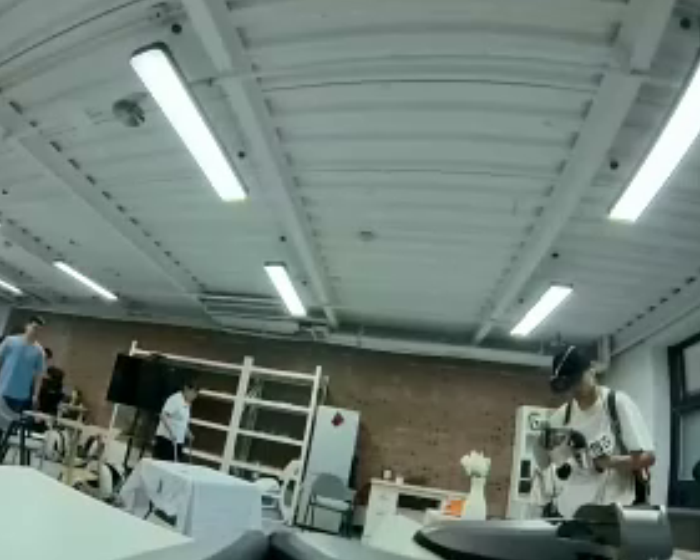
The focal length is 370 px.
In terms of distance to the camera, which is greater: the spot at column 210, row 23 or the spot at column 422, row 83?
The spot at column 422, row 83 is the more distant one.
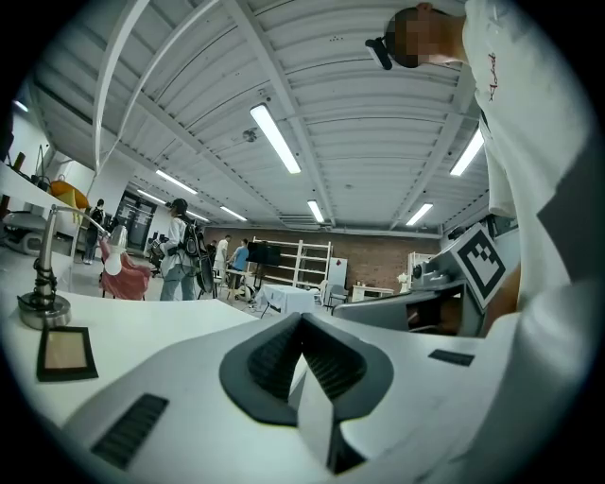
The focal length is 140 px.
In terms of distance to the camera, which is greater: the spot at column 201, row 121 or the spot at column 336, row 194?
The spot at column 336, row 194 is the more distant one.
